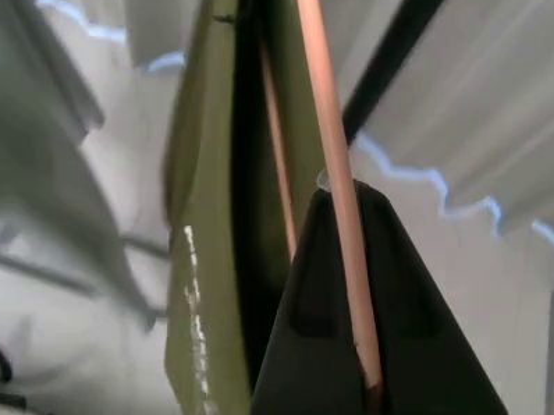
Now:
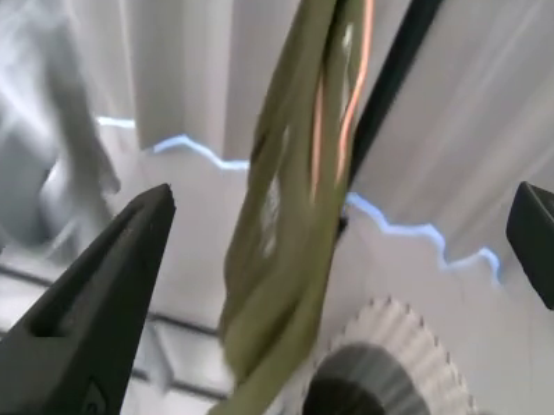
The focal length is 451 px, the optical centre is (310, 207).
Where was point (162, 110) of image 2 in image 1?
[154, 27]
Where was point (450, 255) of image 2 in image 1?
[452, 202]
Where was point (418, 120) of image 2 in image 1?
[433, 63]
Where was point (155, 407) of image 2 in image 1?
[142, 336]
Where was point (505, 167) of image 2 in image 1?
[521, 122]
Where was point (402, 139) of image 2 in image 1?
[414, 82]
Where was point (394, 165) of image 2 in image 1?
[403, 107]
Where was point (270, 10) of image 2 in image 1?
out of view
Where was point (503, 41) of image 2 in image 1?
out of view
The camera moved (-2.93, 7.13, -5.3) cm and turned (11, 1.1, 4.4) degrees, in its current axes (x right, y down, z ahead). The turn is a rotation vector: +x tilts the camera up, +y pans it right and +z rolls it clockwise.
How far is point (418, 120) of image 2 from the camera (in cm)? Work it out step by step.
Same point in image 1: (433, 63)
Lens distortion: small
Without the rotation = (433, 63) rotated by (-11, -1.1, -4.4) degrees = (411, 146)
Parallax in y = 146 - 120 = 26 px
Pixels from centre = 146 - 207 = -61 px
Depth = (focal length * move down - pixels from centre * move ahead) / parallax = (451 * 7.13 - (-61) * (-5.3)) / 26 = (3215.63 - 323.3) / 26 = 2892.33 / 26 = 111.2 cm
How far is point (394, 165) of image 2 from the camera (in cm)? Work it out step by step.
Same point in image 1: (403, 107)
Lens distortion: small
Without the rotation = (403, 107) rotated by (-11, -1.1, -4.4) degrees = (387, 189)
Parallax in y = 189 - 165 = 24 px
Pixels from centre = 189 - 207 = -18 px
Depth = (focal length * move down - pixels from centre * move ahead) / parallax = (451 * 7.13 - (-18) * (-5.3)) / 24 = (3215.63 - 95.4) / 24 = 3120.23 / 24 = 130.0 cm
